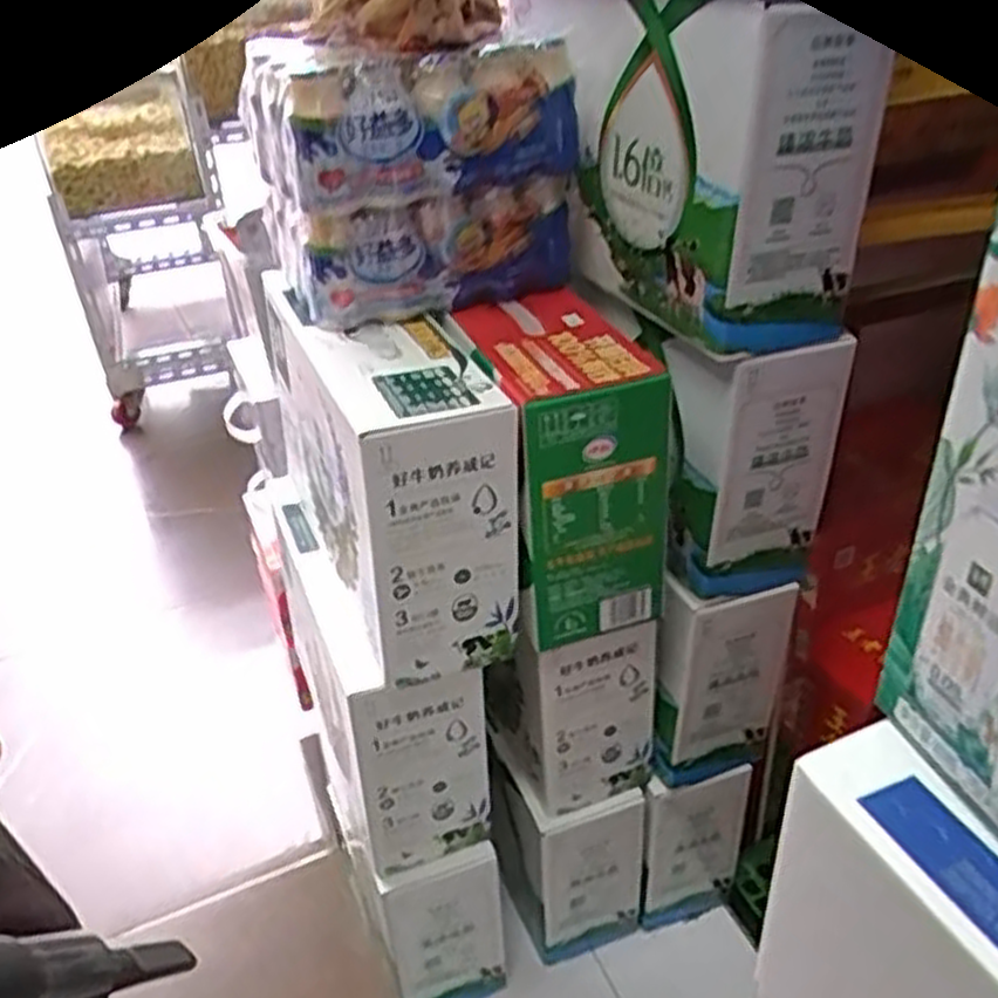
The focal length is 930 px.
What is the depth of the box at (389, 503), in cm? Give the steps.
Edges: (266, 273), (503, 653)
Real size ≈ 35.8 cm
Apparent size = sqrt((503 - 266)^2 + (653 - 273)^2) = 448 px
Depth = focal length * real size / apparent size = 930 * 35.8 / 448 = 74.3 cm
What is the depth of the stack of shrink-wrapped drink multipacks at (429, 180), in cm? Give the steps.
Edges: (244, 127), (578, 127)
Real size ≈ 25.4 cm
Apparent size = 578 - 244 = 334 px
Depth = focal length * real size / apparent size = 930 * 25.4 / 334 = 70.7 cm
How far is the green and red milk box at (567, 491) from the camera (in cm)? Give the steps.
Edges: (543, 293), (631, 625)
Real size ≈ 26.7 cm
Apparent size = sqrt((631 - 543)^2 + (625 - 293)^2) = 343 px
Depth = focal length * real size / apparent size = 930 * 26.7 / 343 = 72.4 cm
